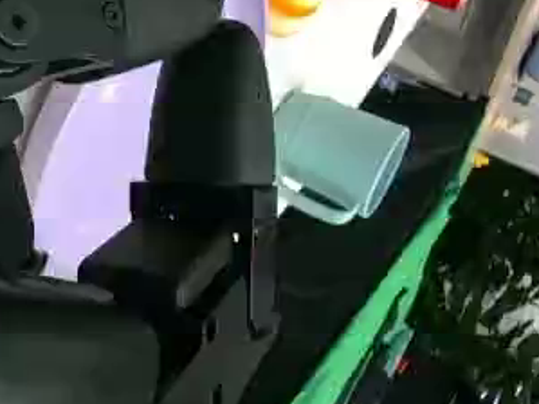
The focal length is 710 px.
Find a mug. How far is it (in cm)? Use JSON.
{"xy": [343, 150], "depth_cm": 53.6}
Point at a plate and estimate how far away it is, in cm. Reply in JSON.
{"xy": [107, 114], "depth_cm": 34.5}
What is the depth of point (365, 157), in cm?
53.1
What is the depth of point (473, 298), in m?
3.98
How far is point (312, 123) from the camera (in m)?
0.55
